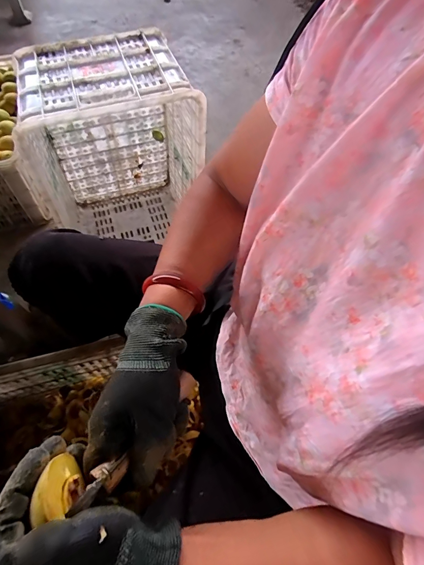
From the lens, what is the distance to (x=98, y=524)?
0.220 m

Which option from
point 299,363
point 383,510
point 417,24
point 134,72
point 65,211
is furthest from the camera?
point 65,211

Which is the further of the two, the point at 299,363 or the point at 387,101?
the point at 299,363

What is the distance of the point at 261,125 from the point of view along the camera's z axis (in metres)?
0.339

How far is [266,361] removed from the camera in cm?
33.9

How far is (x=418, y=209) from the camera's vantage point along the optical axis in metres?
0.193

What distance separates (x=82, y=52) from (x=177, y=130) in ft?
0.868

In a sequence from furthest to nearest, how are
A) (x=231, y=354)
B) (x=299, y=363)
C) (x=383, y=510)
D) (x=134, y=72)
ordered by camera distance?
(x=134, y=72) > (x=231, y=354) > (x=299, y=363) > (x=383, y=510)

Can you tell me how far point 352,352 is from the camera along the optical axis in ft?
0.790

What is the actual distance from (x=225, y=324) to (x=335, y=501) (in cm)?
20.8

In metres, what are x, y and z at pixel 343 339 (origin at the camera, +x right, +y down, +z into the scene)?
(0.090, 0.038, 0.248)

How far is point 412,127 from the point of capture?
0.617ft

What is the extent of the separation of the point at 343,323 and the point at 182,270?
154 mm

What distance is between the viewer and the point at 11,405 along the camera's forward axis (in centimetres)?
73.6

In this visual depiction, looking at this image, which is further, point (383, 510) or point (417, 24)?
point (383, 510)

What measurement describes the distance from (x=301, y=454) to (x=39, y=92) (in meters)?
0.697

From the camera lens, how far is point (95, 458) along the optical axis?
0.257m

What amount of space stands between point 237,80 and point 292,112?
56.10 inches

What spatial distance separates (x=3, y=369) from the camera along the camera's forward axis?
581mm

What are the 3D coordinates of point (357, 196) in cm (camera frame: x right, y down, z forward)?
(9.6, -5.8, 23.0)

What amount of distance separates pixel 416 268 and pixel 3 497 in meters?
0.291

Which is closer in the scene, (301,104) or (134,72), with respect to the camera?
(301,104)

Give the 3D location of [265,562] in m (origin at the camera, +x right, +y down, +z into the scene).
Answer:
(0.035, 0.190, 0.254)
